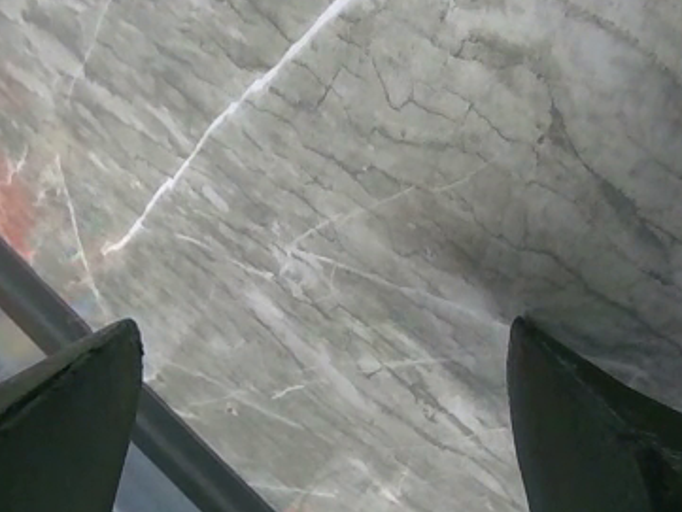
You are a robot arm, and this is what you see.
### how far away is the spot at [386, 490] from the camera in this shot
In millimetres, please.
Approximately 249 millimetres.

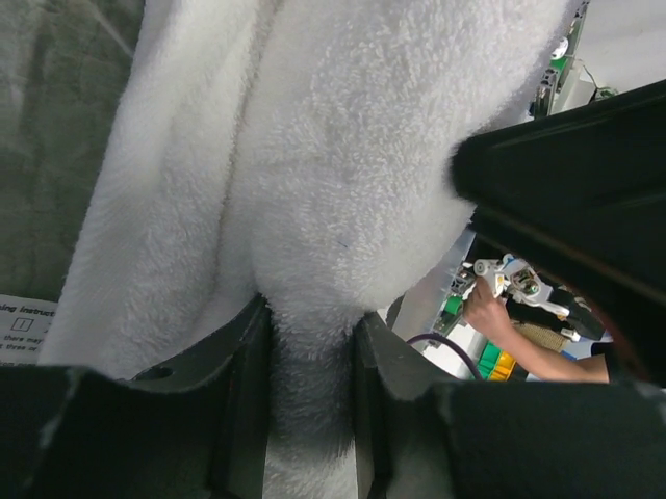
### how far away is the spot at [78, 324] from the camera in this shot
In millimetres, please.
Approximately 101 millimetres.

